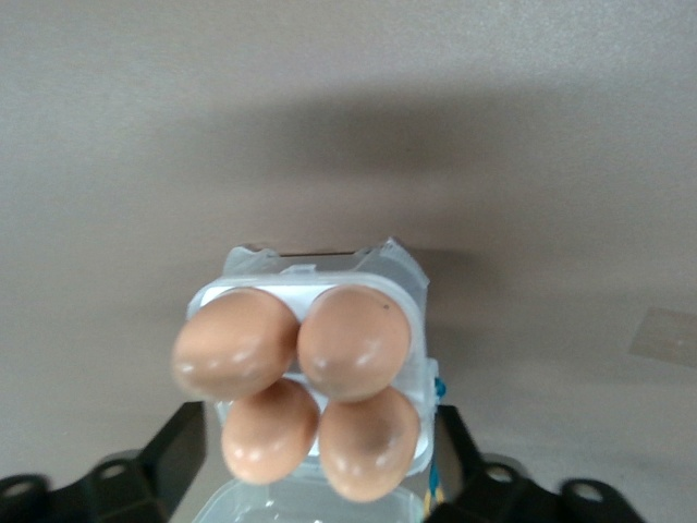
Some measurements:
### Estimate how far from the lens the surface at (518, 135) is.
15.3 centimetres.

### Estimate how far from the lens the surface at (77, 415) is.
29.3 centimetres.

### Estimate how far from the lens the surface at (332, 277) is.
15.8 centimetres.

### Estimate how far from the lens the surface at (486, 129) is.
15.5 centimetres.

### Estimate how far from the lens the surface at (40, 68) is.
19.2 centimetres.

